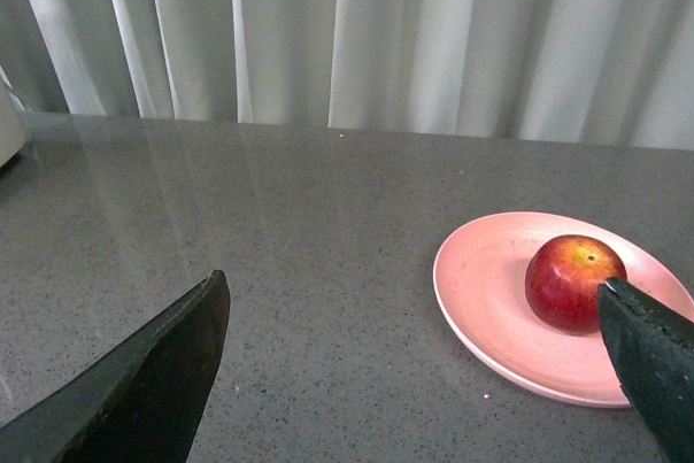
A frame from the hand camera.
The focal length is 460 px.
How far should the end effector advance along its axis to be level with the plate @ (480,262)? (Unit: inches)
Roughly 11.2 inches ahead of the tips.
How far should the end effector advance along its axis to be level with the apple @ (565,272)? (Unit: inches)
Roughly 8.1 inches ahead of the tips.
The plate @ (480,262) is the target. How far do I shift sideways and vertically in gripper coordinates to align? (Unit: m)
It's 0.105 meters to the right and 0.220 meters down.
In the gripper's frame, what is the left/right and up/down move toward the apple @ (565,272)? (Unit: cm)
To line the gripper up with the apple @ (565,272) in its own frame, it should move 14.9 centimeters to the right and 16.6 centimeters down.
